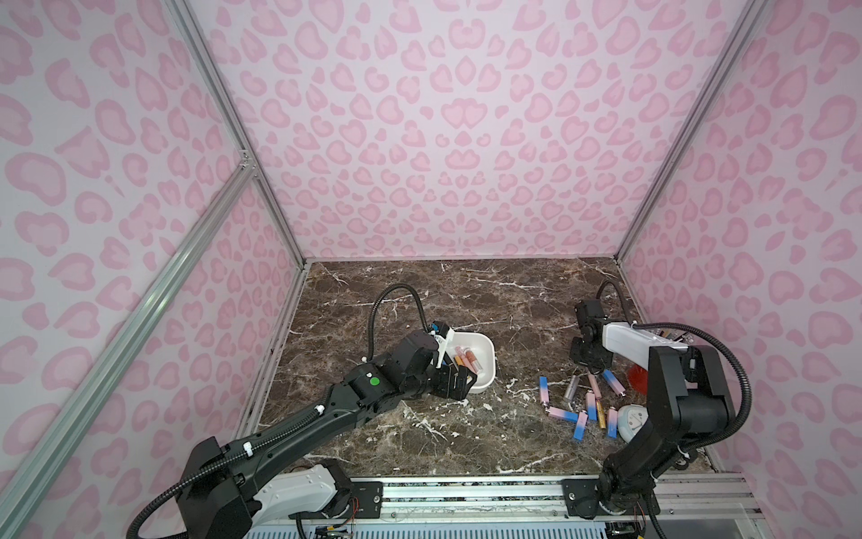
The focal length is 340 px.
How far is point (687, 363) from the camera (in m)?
0.532
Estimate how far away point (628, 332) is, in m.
0.642
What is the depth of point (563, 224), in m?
1.174
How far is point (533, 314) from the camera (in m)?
1.079
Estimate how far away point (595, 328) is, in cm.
72.8
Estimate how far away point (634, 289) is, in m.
1.202
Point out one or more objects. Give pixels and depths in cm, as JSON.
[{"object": "diagonal aluminium frame bar", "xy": [181, 261], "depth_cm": 68.8}, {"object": "aluminium base rail", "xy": [673, 498], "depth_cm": 76.0}, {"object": "aluminium corner frame post", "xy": [232, 114], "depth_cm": 85.0}]
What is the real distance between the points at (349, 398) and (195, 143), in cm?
70.1
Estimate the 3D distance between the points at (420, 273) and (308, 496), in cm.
76.2
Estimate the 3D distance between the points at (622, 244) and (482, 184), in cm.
58.0
